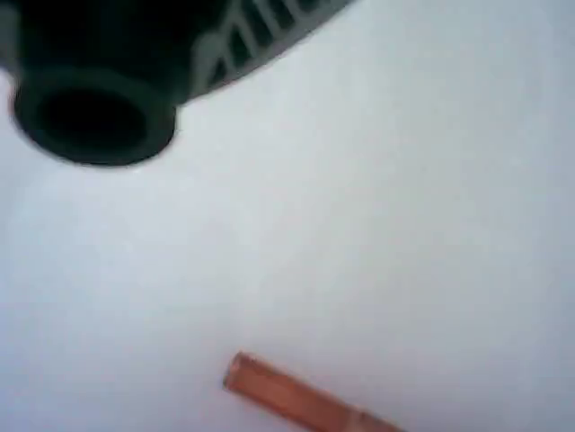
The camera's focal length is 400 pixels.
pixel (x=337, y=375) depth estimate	22.4 centimetres
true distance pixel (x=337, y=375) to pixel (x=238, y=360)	5.5 centimetres
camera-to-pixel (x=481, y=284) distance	21.9 centimetres
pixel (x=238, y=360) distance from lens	22.4 centimetres
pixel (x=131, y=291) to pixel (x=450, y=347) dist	17.7 centimetres
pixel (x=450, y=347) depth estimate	22.2 centimetres
